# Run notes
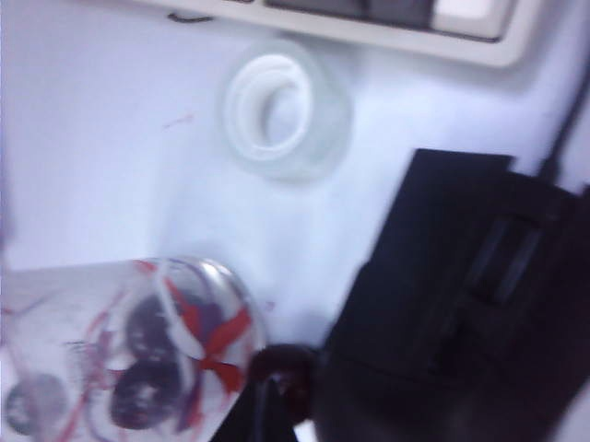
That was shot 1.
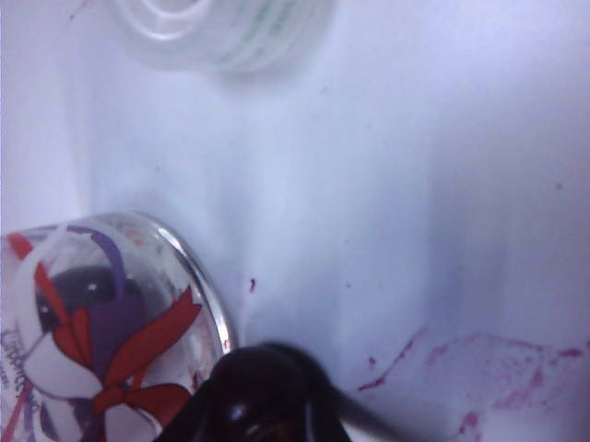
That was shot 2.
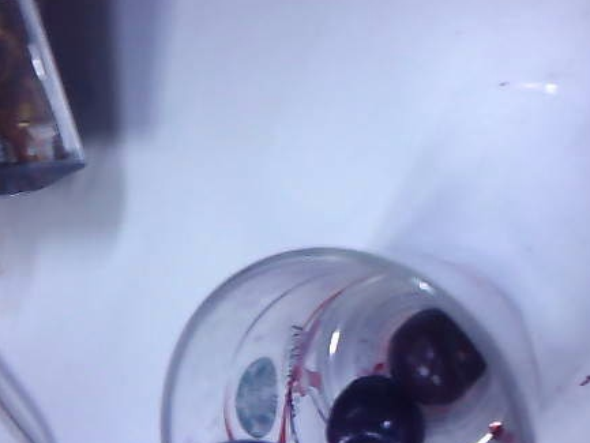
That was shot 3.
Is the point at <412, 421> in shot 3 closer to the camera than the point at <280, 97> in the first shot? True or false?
False
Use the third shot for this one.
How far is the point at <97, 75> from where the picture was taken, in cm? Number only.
26.2
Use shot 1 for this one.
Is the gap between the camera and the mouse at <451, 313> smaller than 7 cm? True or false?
False
